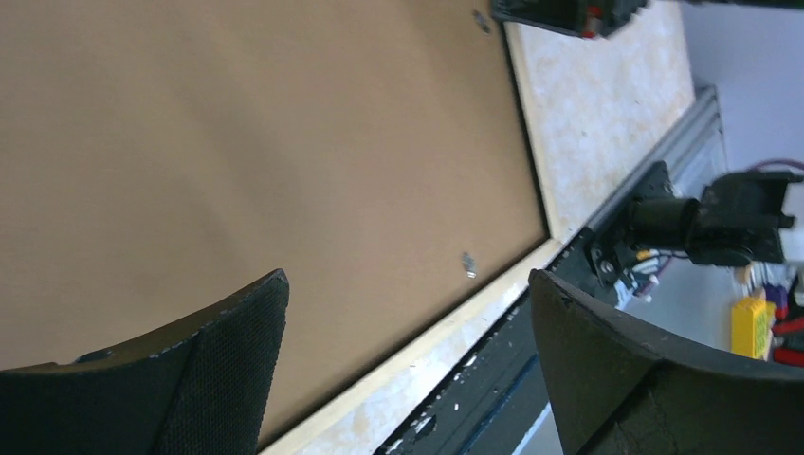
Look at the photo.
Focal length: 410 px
(1) Sighting down the gripper, is the board at [244, 137] within 45 mm of that line? Write 1 for yes and 0 for no.
Solution: 0
(2) How far does the arm still need to advance before the fingertips are even with the board at [244, 137]?
Solution: 108 mm
